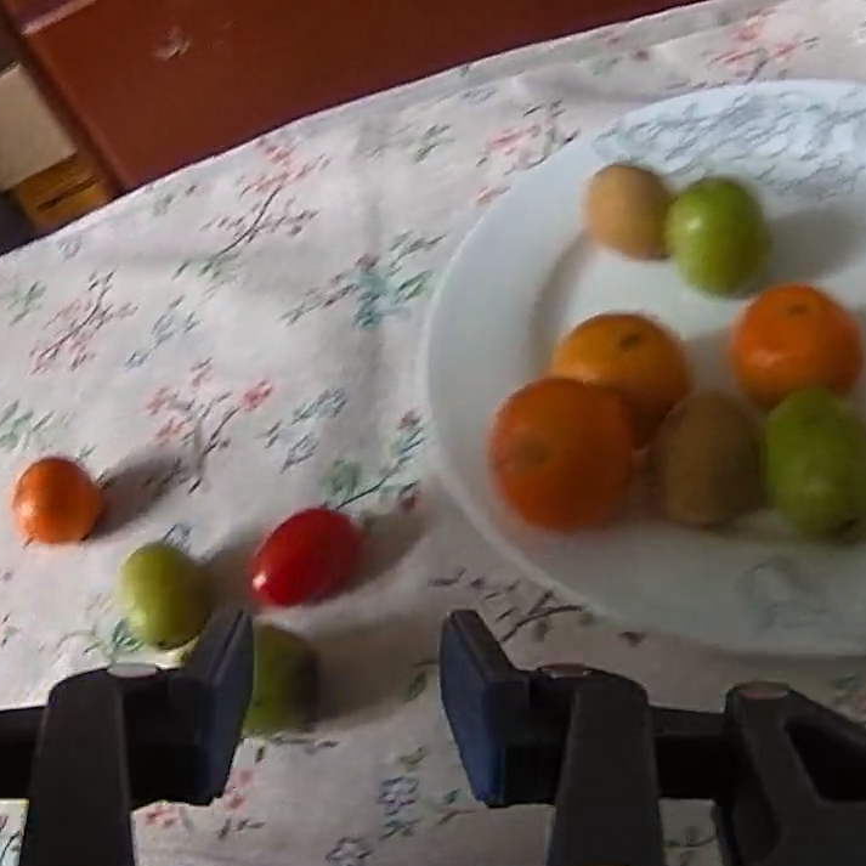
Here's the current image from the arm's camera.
From this view, does the cherry tomato seen at x=305, y=556 appear narrower than 6 centimetres? Return JSON.
Answer:
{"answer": true}
left or right: which way must the green fruit seen at x=281, y=678 shift to be centred horizontally in the frame? Return JSON.
Answer:
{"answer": "right"}
